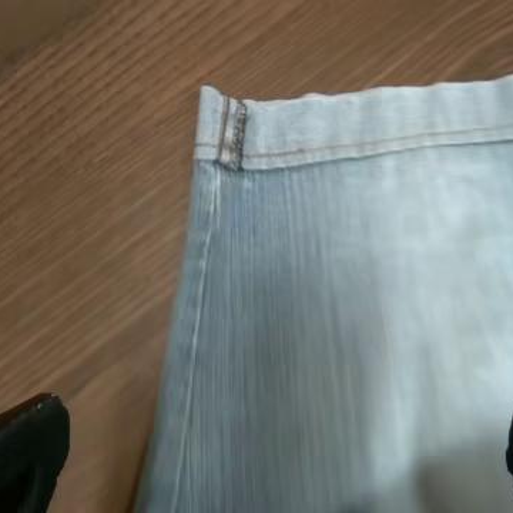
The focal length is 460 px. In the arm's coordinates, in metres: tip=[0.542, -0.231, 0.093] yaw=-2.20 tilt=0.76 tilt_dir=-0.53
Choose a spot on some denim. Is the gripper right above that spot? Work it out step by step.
Denim: at (453, 268)
Spot straight below the gripper: (309, 411)
Error right in the picture: about 0.062 m
Error up in the picture: about 0.060 m
Picture right, in the arm's axes = (cos(yaw), sin(yaw)) = (cos(-2.20), sin(-2.20)) = (-0.589, -0.808)
Picture up, in the arm's axes = (-sin(yaw), cos(yaw)) = (0.808, -0.589)
Move = error right * picture right + error up * picture up = 0.062 * (-0.589, -0.808) + 0.060 * (0.808, -0.589) = (0.012, -0.085) m
New position = tip + move = (0.542, -0.231) + (0.012, -0.085) = (0.554, -0.316) m
Distance to move = sqrt(0.012^2 + (-0.085)^2) = 0.086 m
Lined up (within 0.02 m)? 0.086 >= 0.02, so no
